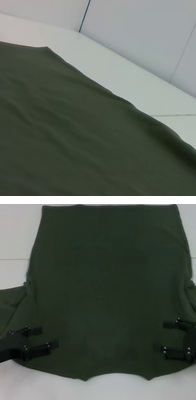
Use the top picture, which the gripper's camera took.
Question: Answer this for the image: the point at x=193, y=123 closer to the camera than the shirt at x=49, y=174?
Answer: No.

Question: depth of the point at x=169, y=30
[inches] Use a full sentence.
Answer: Seen from the camera, the point at x=169, y=30 lies at a depth of 42.1 in.

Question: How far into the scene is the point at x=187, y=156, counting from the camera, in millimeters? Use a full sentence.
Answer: In this image, the depth of the point at x=187, y=156 is roughly 552 mm.

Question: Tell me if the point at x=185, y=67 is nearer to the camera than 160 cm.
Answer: Yes.

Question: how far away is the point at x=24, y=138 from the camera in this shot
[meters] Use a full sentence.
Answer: The camera is separated from the point at x=24, y=138 by 0.441 m.

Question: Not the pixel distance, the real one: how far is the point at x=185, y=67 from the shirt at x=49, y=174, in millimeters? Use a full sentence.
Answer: Between the point at x=185, y=67 and the shirt at x=49, y=174, the distance is 728 mm.

